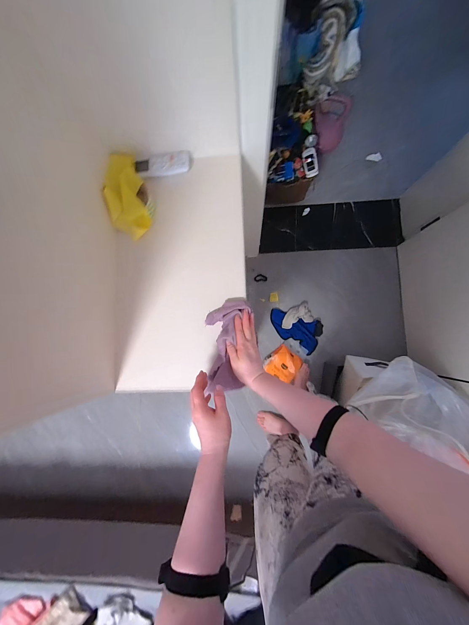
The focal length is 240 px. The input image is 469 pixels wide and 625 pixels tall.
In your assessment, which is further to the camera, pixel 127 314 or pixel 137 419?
pixel 137 419

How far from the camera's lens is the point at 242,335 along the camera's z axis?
1.782 ft

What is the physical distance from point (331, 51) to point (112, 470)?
89.38 inches

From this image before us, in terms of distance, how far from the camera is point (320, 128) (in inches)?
56.74

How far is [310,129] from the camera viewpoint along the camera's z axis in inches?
49.01

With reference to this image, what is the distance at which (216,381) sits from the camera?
1.818 feet

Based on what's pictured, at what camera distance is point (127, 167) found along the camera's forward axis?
0.565 metres

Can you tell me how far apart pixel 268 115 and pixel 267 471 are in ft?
3.291

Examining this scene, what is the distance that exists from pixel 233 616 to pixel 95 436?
106.0cm

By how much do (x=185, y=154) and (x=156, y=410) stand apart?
126.1 centimetres

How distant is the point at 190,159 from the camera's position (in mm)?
616

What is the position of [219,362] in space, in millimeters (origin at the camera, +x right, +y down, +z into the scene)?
(-33, 114, 547)

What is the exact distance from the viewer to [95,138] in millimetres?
492

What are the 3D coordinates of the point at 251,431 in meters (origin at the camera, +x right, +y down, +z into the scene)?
(0.094, 0.657, 1.327)

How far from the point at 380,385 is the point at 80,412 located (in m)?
1.573

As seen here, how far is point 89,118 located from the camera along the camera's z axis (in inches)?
18.40

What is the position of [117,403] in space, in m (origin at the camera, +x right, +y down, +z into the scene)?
(-0.681, 0.528, 1.399)

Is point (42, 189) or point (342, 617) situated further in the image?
point (42, 189)

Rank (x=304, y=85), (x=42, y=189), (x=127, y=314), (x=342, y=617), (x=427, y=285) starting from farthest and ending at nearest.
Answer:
(x=427, y=285), (x=304, y=85), (x=127, y=314), (x=42, y=189), (x=342, y=617)

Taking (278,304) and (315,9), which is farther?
(278,304)

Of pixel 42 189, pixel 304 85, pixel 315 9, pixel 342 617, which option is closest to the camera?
pixel 342 617

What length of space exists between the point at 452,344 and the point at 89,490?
210.7 cm

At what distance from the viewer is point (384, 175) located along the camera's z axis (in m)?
1.437
